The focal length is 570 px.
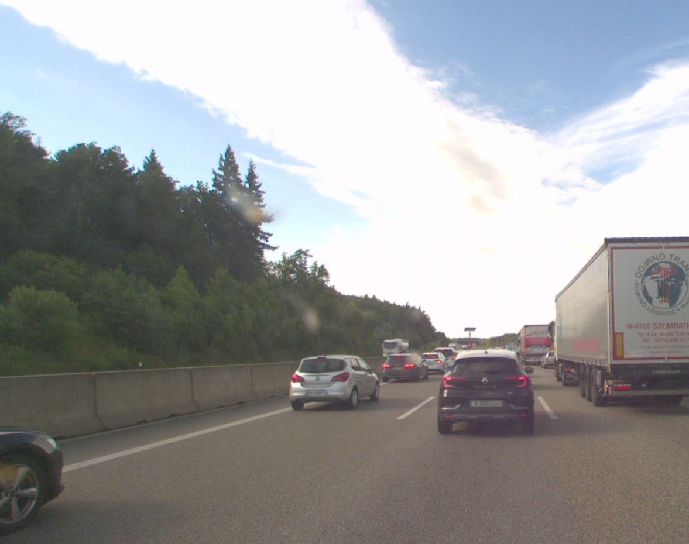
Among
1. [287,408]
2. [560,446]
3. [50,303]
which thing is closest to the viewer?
[560,446]

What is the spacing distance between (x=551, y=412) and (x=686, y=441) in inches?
189

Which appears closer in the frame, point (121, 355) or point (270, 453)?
point (270, 453)

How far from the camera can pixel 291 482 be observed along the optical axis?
6.91 meters

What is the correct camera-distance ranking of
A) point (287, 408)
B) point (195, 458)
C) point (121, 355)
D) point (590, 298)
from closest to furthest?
1. point (195, 458)
2. point (590, 298)
3. point (287, 408)
4. point (121, 355)

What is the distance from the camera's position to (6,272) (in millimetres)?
57402

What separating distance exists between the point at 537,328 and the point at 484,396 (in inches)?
1784

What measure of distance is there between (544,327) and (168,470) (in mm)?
48297

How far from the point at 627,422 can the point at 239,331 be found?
2473 inches

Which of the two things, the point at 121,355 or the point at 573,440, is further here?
the point at 121,355

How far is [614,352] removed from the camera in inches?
446

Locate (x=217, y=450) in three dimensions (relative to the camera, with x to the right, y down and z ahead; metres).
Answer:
(-1.92, 2.82, 9.66)

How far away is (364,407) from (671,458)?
33.2ft

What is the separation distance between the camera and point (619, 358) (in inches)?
445

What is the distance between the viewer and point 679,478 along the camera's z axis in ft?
18.4

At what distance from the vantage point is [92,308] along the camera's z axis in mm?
53499

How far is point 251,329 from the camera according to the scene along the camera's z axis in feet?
240

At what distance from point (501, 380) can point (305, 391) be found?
6932 millimetres

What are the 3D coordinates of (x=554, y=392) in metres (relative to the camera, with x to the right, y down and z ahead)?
(7.33, 4.12, 18.76)

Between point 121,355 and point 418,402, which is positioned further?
point 121,355

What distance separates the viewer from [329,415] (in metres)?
14.2

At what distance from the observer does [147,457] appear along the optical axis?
30.9ft

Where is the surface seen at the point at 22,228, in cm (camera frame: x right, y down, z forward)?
(-3355, -401, 7599)
